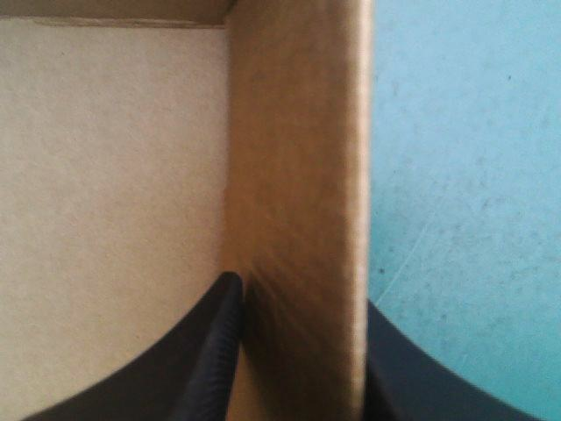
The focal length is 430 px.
(1) How long is a straight line from the fingertips to the box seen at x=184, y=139?
(A) 4 centimeters
(B) 2 centimeters
(C) 1 centimeter
(D) 8 centimeters
Solution: (D)
